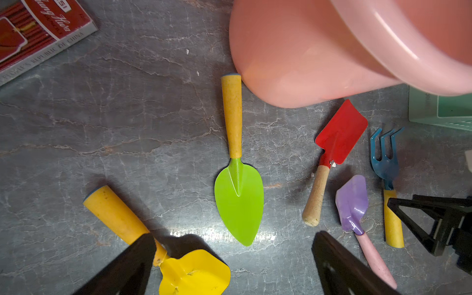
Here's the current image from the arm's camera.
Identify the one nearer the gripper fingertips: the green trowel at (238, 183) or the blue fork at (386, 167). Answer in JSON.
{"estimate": "green trowel"}
